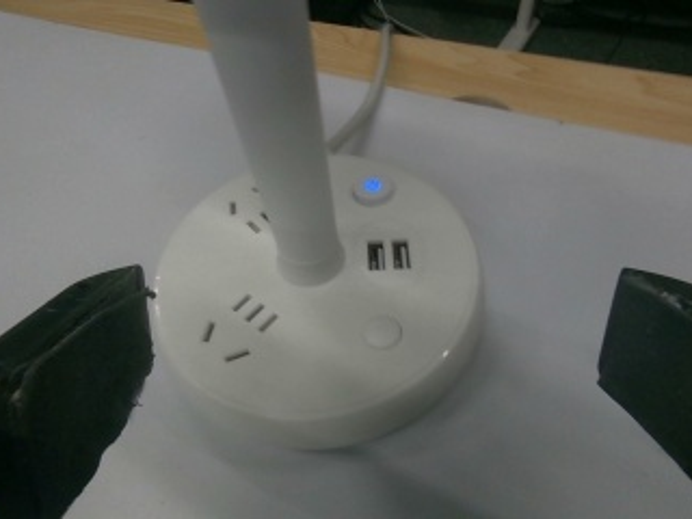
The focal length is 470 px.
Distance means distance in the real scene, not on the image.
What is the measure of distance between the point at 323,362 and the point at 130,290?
0.075 metres

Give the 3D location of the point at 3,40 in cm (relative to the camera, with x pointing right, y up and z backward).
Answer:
(-27.9, 17.9, -36.7)

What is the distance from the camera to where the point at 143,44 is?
34.2 centimetres

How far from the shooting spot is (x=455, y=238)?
0.170m

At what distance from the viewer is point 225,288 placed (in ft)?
0.529

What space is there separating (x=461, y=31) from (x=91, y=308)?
1578 mm

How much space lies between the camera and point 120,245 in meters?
0.218

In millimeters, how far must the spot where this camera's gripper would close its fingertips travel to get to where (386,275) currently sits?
48

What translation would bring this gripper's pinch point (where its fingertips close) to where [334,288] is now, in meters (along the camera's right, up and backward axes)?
(-0.008, -0.003, -0.045)

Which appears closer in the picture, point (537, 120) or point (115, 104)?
point (537, 120)

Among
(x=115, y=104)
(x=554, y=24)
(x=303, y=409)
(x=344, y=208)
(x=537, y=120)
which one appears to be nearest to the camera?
(x=303, y=409)

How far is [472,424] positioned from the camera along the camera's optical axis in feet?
0.513

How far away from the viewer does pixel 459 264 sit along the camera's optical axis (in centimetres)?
16.2

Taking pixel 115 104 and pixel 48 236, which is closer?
pixel 48 236

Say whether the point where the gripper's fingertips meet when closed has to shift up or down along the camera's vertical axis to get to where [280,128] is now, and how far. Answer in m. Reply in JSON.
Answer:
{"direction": "up", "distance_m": 0.038}

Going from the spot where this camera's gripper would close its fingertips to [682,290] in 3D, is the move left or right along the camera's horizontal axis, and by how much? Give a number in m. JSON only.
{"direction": "right", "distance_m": 0.049}

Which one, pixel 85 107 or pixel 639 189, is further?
pixel 85 107

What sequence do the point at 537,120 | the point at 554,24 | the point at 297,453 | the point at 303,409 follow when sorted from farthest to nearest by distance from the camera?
the point at 554,24 → the point at 537,120 → the point at 297,453 → the point at 303,409

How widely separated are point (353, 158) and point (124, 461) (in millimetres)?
143

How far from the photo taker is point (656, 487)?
142mm

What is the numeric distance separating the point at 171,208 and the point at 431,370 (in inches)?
6.11

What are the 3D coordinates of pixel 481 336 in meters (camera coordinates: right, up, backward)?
(0.050, -0.028, -0.177)

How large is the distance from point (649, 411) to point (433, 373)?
6.6cm

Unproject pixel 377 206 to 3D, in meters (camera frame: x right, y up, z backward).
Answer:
(0.012, 0.020, -0.180)

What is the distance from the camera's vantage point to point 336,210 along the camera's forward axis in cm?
18.0

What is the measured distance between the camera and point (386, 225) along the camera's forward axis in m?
0.175

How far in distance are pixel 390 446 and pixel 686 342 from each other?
0.101m
